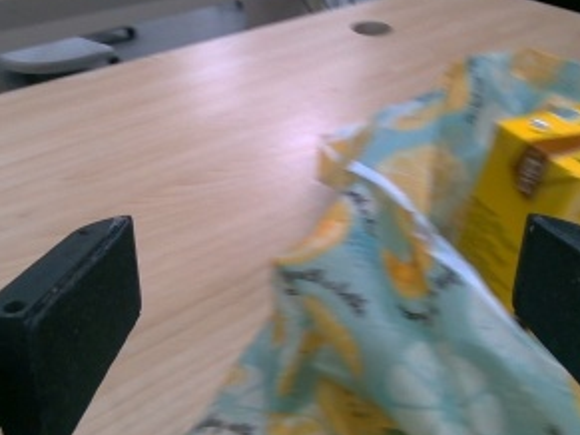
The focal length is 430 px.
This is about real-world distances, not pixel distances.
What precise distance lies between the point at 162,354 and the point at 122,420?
1.35 inches

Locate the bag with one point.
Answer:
(395,352)

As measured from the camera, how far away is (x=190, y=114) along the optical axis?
38.7cm

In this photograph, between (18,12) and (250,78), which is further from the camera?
(18,12)

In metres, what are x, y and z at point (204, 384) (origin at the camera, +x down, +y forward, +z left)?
(0.079, 0.205, 0.041)

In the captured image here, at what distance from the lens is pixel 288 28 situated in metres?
0.536

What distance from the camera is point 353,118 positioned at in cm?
37.9

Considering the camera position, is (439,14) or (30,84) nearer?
(439,14)

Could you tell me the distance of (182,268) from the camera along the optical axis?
0.842 ft

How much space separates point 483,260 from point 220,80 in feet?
1.070

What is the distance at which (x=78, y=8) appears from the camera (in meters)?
1.216

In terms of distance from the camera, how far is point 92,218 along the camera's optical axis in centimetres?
28.9

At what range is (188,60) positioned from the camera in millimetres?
472

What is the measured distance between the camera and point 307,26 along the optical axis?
53.9 centimetres

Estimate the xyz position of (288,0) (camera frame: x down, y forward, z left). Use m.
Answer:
(-0.878, 1.736, 0.009)

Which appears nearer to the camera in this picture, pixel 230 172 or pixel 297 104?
pixel 230 172

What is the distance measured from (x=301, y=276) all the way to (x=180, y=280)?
0.107 meters

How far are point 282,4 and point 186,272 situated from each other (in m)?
1.802
